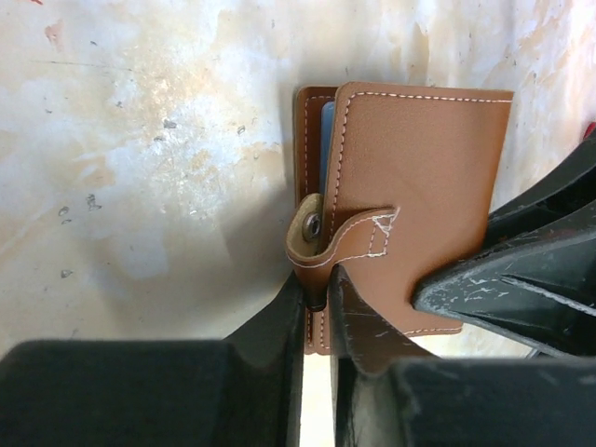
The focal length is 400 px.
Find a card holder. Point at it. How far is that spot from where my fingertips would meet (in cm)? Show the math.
Where the fingertips would meet: at (318, 276), depth ≈ 14.9 cm
Card holder: at (398, 209), depth ≈ 14.6 cm
Ahead = object depth − fingertip depth = 14.6 − 14.9 = -0.3 cm
Right of the fingertips ≈ 2.9 cm
Down from the fingertips ≈ -2.4 cm
Total distance = √(ahead² + right² + down²) = √((-0.3)² + 2.9² + (-2.4)²) = 3.8 cm
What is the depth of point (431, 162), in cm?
14.0
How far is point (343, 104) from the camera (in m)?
0.12
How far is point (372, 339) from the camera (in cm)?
8.2
